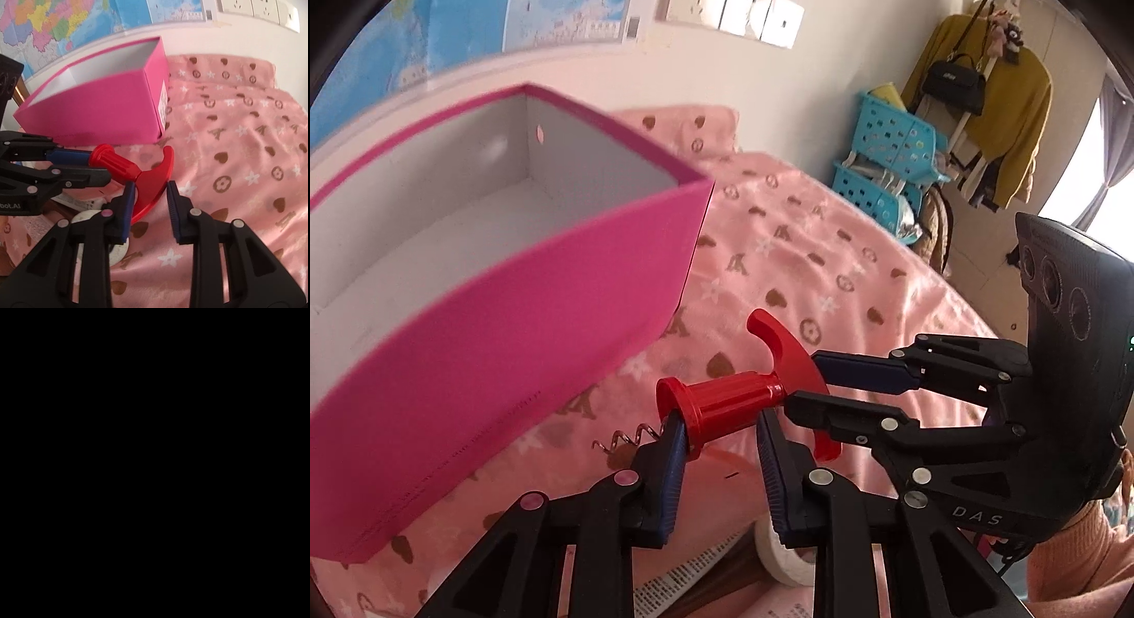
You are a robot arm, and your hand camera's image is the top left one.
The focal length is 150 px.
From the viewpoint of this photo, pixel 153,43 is 270 mm away.
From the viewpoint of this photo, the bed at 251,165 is 145 mm away.
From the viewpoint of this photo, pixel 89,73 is 348 mm away.
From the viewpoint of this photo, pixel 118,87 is 135 mm away.
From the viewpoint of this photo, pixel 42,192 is 70 mm away.
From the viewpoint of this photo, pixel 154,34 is 278 mm away.
